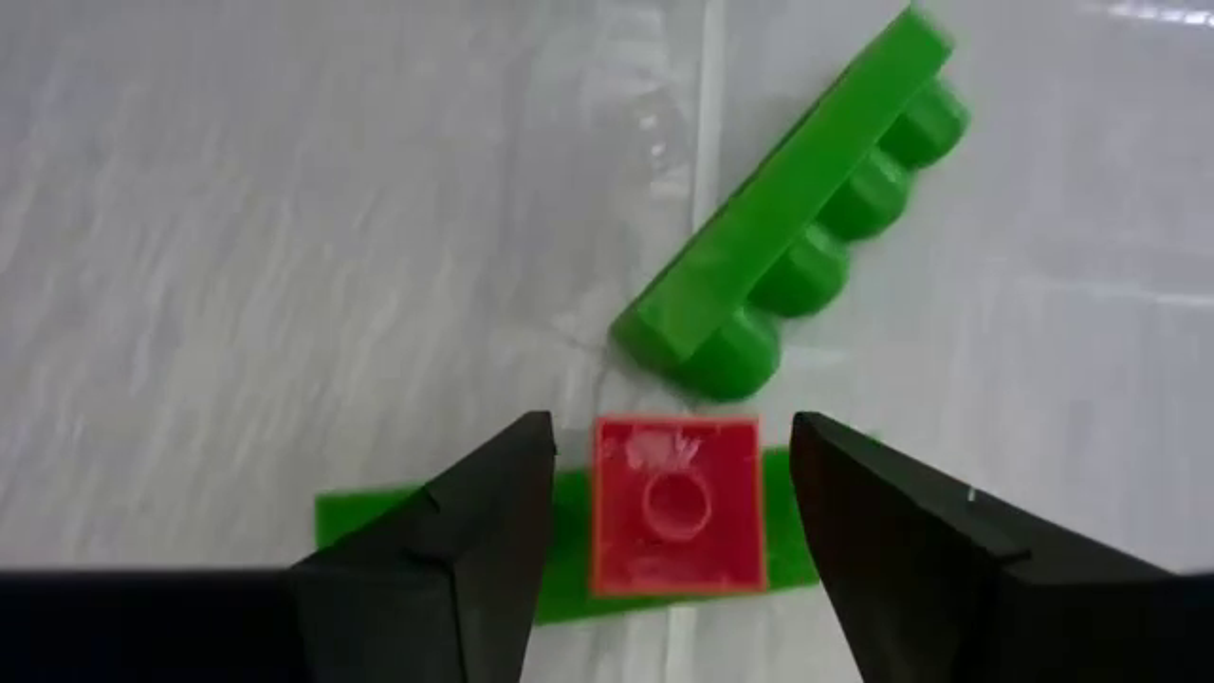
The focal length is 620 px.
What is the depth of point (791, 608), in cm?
17.0
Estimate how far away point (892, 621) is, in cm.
7.5
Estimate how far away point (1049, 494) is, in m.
0.184
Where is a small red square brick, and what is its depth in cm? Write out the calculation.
Pixel: (678, 503)
Edge pixels: (679, 418), (679, 592)
Apparent span = 592 - 418 = 174 px
Physical span ≈ 3.0 cm
Depth = focal length * physical span / apparent span = 620 * 3.0 / 174 = 10.7 cm
